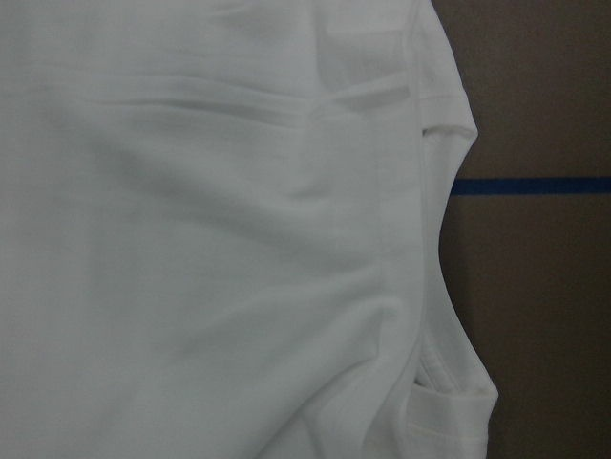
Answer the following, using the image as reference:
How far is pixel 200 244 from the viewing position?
254mm

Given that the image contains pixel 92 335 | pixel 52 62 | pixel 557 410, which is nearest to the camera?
pixel 557 410

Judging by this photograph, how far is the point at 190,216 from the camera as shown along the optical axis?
0.258 m

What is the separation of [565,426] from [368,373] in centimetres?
10.4

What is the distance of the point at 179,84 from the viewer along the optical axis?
280 mm

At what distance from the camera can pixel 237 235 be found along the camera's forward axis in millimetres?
253

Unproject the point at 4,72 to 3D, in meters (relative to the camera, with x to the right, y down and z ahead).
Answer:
(-0.200, -0.103, 0.291)

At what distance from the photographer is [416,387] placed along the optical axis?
22.9cm

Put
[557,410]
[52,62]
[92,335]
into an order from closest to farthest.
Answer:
[557,410]
[92,335]
[52,62]

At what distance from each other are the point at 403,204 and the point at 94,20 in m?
0.239

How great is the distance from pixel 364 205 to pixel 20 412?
22.2cm

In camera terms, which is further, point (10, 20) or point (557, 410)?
point (10, 20)

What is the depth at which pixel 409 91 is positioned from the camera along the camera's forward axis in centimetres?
26.8

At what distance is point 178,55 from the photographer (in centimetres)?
28.5

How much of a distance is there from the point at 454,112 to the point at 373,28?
0.075 metres

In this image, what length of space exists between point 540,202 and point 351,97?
125mm

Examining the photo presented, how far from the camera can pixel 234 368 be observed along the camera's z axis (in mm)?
237

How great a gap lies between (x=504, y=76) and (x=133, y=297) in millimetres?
254

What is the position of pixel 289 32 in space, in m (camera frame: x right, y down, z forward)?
(-0.011, -0.125, 0.284)

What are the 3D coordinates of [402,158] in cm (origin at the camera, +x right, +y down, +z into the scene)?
(5.6, -4.1, 25.8)

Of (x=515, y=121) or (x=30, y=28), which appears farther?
(x=30, y=28)

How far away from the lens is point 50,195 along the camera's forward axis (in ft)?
0.873

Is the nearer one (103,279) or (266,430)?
(266,430)
